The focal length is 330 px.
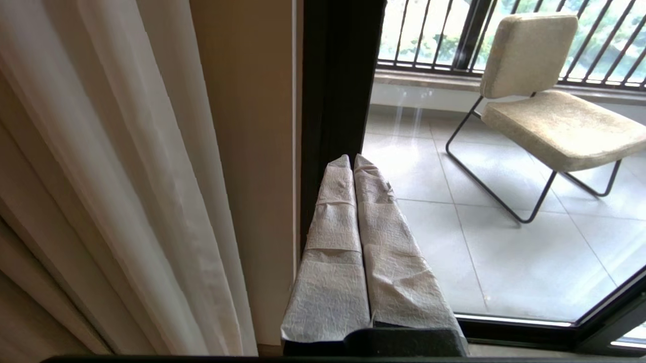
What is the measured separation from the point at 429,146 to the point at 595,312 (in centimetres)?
121.5

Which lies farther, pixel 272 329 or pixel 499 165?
pixel 499 165

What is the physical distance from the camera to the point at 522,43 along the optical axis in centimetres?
162.0

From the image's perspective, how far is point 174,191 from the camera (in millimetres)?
422

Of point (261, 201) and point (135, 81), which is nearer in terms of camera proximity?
point (135, 81)

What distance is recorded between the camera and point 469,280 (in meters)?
1.401

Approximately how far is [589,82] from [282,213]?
2.558m

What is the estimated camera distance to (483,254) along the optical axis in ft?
4.936

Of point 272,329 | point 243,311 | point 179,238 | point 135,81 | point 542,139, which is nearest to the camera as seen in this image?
point 135,81

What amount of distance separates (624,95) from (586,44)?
1.505 ft

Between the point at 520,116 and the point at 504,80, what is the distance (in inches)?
8.51

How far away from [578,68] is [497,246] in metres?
1.489

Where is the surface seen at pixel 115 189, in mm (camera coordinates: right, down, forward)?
(-231, 10, 369)

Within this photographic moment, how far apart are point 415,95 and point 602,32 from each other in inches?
45.19

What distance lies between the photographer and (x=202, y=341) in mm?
671

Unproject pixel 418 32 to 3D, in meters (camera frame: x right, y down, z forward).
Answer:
(0.614, -0.949, 2.115)

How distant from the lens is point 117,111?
1.083ft

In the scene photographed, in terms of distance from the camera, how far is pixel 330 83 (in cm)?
58.2

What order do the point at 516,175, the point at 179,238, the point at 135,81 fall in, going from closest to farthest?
the point at 135,81
the point at 179,238
the point at 516,175

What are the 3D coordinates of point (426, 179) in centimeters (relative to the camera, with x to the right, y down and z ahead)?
(58.6, -0.3, 184.8)

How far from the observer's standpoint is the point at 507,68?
1.668m

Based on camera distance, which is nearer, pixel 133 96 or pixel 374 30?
pixel 133 96

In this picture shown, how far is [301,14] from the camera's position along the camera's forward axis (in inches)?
18.53
